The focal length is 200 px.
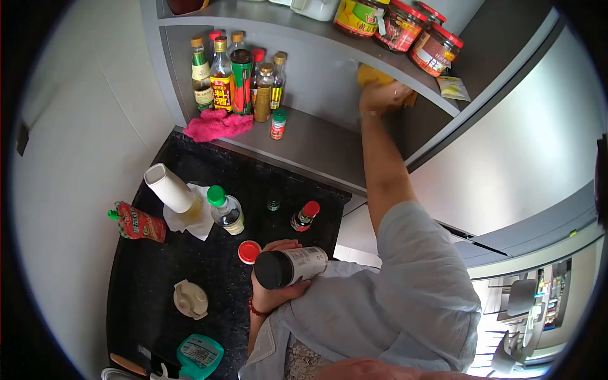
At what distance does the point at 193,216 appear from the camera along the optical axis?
463 mm

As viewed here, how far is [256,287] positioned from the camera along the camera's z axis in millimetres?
281

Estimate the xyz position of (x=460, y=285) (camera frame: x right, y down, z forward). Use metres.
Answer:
(0.149, 0.103, 0.135)

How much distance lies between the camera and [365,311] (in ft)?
0.620

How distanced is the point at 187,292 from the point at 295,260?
0.306 meters

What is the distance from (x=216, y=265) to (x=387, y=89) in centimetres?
63.3

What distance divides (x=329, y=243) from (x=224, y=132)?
43.7 centimetres

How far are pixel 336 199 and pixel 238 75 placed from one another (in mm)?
421

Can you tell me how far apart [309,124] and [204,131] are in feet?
1.084

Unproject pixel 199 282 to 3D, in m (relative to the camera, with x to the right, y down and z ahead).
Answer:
(-0.308, 0.269, 0.416)

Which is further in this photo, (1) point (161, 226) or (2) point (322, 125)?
(2) point (322, 125)

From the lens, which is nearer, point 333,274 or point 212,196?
point 212,196

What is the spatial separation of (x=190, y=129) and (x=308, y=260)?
19.91 inches

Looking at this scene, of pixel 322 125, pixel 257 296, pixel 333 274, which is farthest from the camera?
pixel 322 125

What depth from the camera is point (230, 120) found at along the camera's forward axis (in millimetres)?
494

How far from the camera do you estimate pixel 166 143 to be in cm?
47.9

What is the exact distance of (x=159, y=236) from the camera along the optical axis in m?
0.397

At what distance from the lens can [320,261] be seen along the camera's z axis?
1.010 feet

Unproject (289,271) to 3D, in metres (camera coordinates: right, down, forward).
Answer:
(-0.031, 0.117, 0.243)

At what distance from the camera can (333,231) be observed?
563mm

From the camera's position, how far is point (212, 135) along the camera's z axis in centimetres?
49.5

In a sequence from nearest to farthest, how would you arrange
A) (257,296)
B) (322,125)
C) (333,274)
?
(257,296) → (333,274) → (322,125)

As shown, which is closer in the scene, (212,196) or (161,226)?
(212,196)
